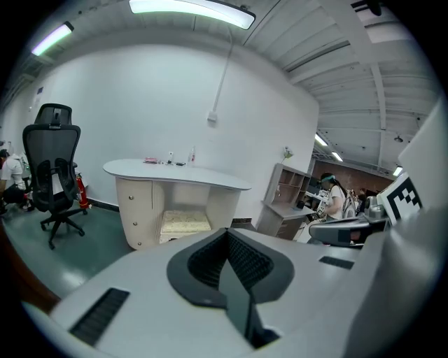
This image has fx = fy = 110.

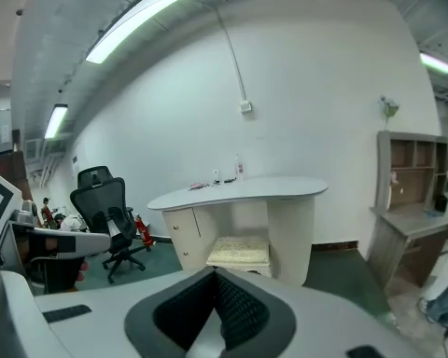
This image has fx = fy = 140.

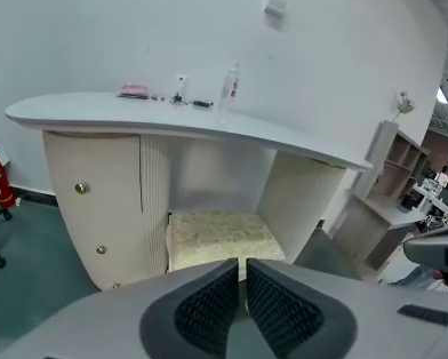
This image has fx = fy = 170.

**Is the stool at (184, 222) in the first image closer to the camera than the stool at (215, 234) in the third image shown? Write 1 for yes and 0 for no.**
0

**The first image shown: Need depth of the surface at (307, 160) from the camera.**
1.66m

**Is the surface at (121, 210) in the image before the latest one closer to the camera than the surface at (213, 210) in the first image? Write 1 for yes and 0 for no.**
0

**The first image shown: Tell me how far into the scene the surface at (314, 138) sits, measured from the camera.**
1.60m

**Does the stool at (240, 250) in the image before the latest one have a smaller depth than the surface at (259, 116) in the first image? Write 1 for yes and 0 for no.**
1

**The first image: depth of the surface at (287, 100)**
1.25m

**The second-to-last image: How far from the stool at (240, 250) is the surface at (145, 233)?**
1.55m

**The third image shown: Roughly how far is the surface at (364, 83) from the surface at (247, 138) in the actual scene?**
1.05m

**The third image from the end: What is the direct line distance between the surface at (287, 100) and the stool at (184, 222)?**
2.03m

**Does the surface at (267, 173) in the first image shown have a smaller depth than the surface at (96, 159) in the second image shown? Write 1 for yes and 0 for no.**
1

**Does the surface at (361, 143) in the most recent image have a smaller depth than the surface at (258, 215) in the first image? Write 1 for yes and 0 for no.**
1

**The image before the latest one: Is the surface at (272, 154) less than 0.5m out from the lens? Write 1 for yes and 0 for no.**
0

